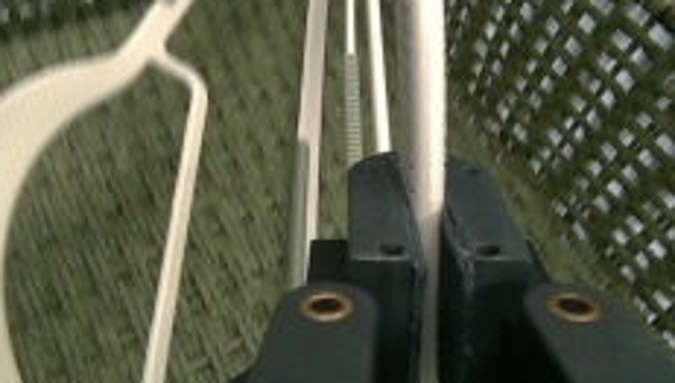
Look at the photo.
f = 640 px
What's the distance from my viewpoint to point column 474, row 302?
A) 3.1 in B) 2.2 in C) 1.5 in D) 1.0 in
A)
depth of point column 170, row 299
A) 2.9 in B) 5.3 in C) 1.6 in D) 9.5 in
D)
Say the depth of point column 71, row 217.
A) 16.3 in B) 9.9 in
B)
